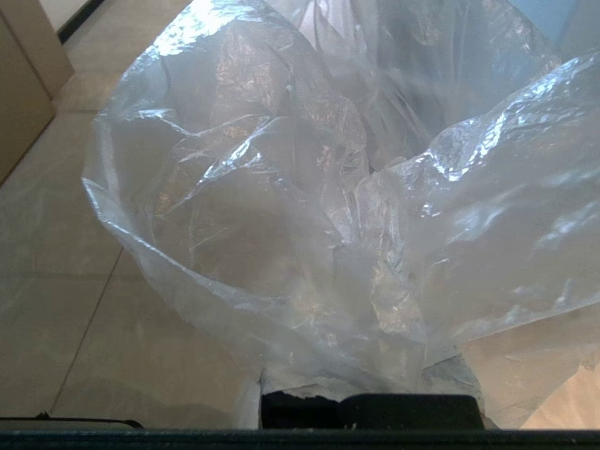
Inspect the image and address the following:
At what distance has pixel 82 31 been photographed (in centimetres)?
169.8

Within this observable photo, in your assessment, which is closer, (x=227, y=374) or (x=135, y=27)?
(x=227, y=374)

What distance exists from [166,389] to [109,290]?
0.858ft

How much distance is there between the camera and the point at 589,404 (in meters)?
0.631

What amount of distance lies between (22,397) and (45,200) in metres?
0.514

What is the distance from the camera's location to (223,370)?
0.713 metres

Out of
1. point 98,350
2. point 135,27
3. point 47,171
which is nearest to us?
point 98,350

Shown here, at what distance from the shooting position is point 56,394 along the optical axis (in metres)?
0.705

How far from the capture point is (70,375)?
0.727m

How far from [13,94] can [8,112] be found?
5.7 centimetres

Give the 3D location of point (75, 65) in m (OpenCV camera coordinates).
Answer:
(-0.824, -0.587, 1.505)

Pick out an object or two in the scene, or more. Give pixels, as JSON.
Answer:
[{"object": "trash bag", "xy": [387, 205]}]

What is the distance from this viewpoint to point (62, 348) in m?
0.761

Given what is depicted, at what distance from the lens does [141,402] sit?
0.687 meters

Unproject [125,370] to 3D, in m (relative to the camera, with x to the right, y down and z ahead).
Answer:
(-0.309, 0.259, 0.726)

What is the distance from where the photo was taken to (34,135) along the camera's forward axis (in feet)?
3.890

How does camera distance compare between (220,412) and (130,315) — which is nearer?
(220,412)

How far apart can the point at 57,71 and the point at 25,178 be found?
0.457m
